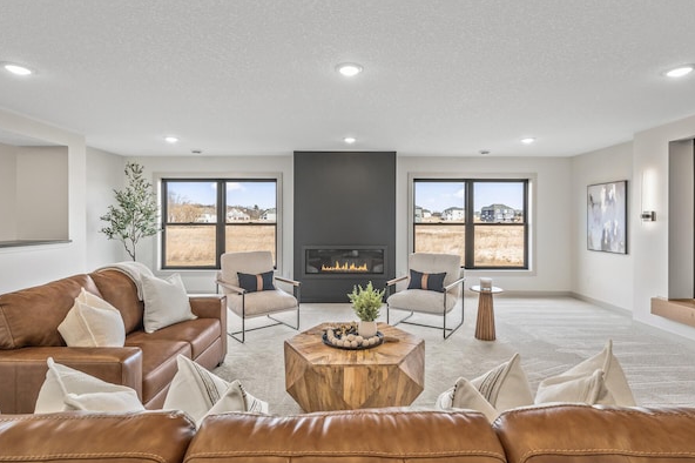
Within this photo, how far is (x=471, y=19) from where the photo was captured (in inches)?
76.9

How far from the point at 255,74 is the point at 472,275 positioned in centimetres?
503

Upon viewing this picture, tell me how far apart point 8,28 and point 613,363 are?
134 inches

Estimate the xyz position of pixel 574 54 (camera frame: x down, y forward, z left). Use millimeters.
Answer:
(-1180, 2357, -1518)

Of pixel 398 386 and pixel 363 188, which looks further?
pixel 363 188

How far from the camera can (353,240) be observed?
5.81 metres

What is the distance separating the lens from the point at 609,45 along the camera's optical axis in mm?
2225

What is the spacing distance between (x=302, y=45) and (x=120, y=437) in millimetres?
2234

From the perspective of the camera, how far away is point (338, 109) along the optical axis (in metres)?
3.61

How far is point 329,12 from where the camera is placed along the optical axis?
1.90m

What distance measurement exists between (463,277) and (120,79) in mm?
4150

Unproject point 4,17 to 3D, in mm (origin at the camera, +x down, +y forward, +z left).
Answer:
(-1175, 1954, 1883)

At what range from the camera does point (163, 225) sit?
21.4 feet

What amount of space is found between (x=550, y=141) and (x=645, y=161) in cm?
111

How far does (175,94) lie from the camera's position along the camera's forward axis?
126 inches

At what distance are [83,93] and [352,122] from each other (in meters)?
2.58

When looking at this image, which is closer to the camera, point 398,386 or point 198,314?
point 398,386

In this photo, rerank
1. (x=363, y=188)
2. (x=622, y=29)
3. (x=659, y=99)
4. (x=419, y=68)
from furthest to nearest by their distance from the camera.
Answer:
1. (x=363, y=188)
2. (x=659, y=99)
3. (x=419, y=68)
4. (x=622, y=29)

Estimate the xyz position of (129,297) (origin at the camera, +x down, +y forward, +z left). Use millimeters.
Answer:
(535, 2891, 1756)

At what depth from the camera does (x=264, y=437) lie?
0.74 metres

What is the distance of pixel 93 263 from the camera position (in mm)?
5662

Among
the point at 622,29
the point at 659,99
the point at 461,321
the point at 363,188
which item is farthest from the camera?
the point at 363,188
